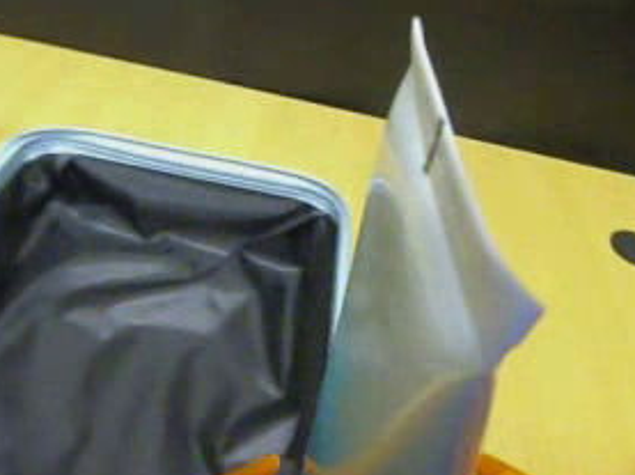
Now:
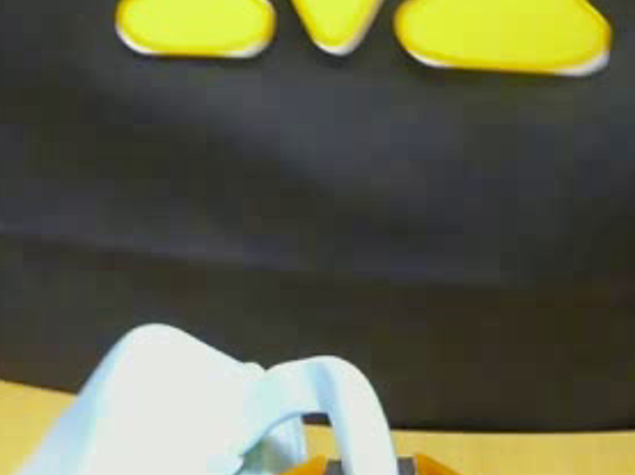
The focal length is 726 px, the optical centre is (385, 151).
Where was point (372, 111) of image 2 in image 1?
out of view
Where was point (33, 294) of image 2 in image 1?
out of view
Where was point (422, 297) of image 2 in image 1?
out of view
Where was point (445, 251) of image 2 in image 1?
out of view
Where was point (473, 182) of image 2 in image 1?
out of view
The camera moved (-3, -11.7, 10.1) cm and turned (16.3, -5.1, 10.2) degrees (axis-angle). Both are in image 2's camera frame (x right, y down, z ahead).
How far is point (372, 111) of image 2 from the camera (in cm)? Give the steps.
Same point in image 1: out of view, so can't triangulate
Depth by eye ≈ 48.8 cm
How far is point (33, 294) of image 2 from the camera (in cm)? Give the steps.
Same point in image 1: out of view, so can't triangulate
Depth by eye ≈ 53.2 cm
